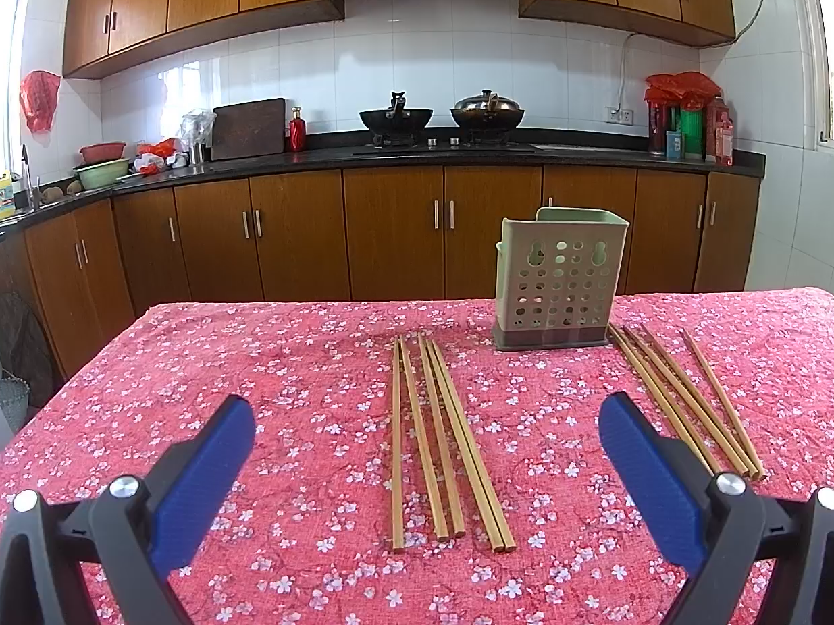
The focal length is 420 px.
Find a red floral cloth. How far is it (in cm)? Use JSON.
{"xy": [328, 624], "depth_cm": 16.2}
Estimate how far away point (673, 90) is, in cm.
170.0
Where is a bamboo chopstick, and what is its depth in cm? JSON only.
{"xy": [414, 402], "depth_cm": 35.4}
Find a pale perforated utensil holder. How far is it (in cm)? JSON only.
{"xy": [557, 271], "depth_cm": 41.3}
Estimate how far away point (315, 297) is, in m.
1.696
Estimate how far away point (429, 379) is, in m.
0.387
